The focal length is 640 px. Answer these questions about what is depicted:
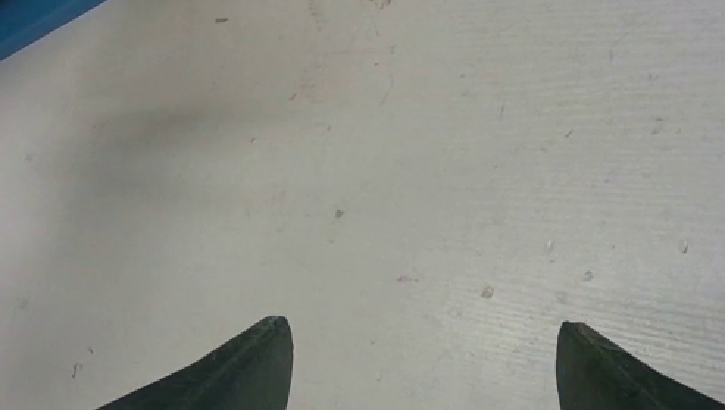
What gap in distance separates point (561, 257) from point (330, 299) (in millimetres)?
115

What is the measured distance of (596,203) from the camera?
0.832 ft

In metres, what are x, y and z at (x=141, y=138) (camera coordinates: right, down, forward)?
(-0.143, -0.042, 0.442)

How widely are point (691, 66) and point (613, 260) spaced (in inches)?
3.43

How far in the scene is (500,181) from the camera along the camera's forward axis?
28.2 centimetres

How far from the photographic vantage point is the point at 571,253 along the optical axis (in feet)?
0.83

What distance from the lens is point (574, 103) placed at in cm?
27.5

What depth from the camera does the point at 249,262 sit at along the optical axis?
34.9cm

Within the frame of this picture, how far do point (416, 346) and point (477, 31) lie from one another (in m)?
0.16

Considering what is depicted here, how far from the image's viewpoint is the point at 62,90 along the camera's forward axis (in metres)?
0.52

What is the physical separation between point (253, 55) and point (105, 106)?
0.14 meters

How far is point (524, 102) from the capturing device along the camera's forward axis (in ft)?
0.95

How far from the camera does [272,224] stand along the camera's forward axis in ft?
1.15

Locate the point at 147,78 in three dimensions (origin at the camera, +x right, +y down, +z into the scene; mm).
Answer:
(-145, -85, 463)

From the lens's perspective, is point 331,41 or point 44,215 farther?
point 44,215

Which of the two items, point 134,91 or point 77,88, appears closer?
point 134,91

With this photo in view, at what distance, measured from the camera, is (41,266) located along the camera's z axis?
454 millimetres

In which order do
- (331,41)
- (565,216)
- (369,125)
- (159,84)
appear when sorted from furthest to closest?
(159,84)
(331,41)
(369,125)
(565,216)

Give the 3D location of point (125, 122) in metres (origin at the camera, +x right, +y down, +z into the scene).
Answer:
(-0.158, -0.055, 0.458)

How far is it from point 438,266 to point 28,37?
1.477ft

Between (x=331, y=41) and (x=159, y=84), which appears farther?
(x=159, y=84)

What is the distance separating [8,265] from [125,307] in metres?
0.14

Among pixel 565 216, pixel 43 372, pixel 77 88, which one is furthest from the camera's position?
pixel 77 88
